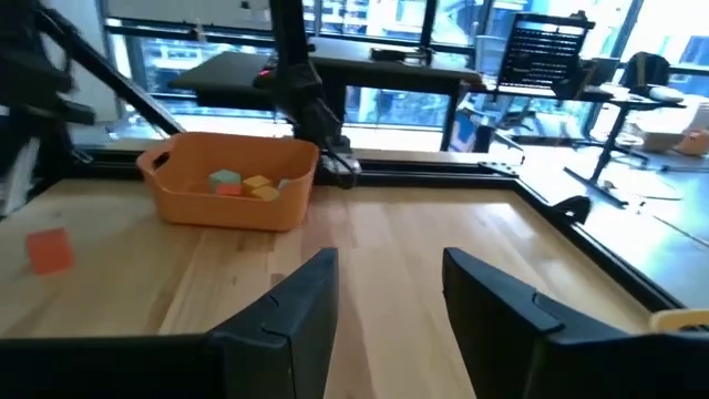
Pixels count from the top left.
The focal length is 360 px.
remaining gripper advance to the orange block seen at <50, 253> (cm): 21.0
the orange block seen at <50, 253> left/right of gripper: left
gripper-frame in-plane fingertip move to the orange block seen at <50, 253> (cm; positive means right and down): (-31.3, 11.4)
